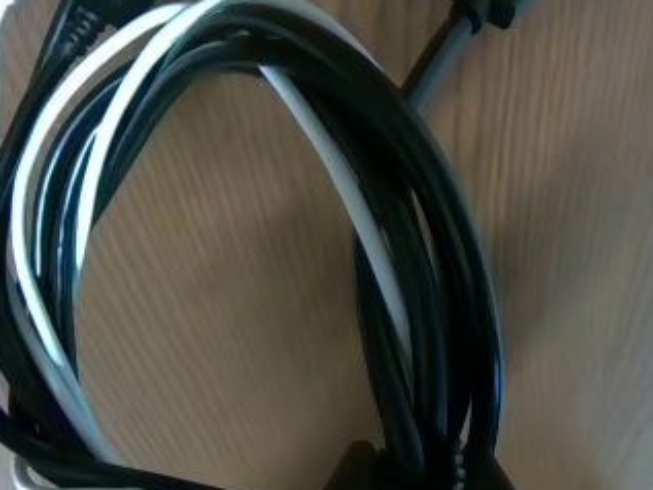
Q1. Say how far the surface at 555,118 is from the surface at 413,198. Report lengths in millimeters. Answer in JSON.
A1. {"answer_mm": 246}

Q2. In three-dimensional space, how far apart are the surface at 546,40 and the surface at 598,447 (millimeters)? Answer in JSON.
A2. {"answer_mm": 464}

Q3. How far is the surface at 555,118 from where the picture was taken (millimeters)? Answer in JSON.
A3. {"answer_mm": 319}

